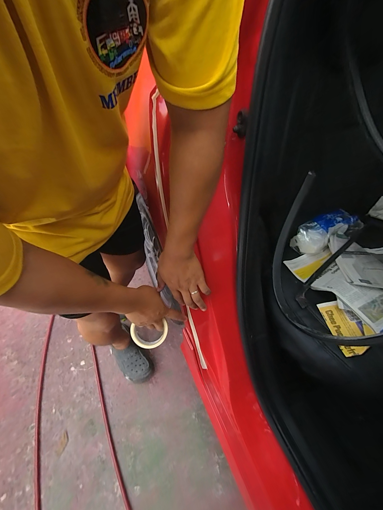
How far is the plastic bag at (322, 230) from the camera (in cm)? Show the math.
Edges: (296, 252), (347, 212)
Physical size ~ 21.2 cm
Size in the image = sqrt((347 - 296)**2 + (252 - 212)**2) = 65 px
Focal length ~ 210 px
Depth = focal length * physical size / size in the image = 210 * 21.2 / 65 = 68.5 cm
